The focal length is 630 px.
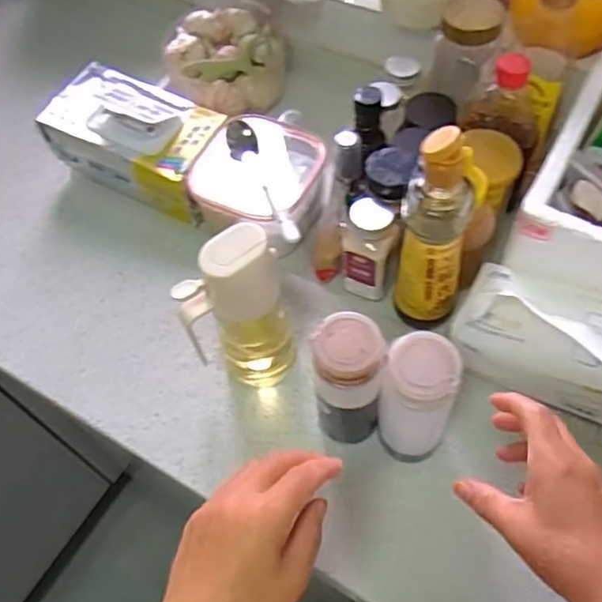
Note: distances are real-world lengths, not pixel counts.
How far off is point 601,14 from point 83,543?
1342 mm

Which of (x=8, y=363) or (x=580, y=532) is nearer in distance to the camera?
(x=580, y=532)

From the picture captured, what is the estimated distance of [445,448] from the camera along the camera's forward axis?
61.3 cm

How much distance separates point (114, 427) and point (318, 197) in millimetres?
341

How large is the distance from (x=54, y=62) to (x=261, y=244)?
2.026 feet

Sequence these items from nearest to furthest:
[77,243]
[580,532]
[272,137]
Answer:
[580,532] < [272,137] < [77,243]

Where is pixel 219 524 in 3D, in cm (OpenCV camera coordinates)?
(-4.5, 12.3, 34.5)

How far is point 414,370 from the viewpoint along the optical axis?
1.560 feet

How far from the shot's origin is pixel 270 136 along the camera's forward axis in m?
0.708

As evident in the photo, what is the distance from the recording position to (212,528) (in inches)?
13.67

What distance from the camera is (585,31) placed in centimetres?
68.9

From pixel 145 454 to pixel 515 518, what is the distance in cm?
37.6

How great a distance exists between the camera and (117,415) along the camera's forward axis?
0.658 m

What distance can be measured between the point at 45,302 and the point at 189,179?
0.745 feet

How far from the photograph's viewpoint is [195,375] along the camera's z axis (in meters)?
0.673

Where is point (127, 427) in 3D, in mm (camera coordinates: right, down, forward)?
(-180, 131, 650)

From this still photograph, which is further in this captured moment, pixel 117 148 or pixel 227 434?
pixel 117 148

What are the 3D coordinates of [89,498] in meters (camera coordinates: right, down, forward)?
(-0.427, 0.399, 1.265)

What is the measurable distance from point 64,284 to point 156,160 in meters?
0.184

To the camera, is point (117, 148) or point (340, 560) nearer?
point (340, 560)

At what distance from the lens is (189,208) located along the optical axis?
0.749 m

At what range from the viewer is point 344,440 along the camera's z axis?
0.621m

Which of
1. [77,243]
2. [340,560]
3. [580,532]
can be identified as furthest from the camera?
[77,243]
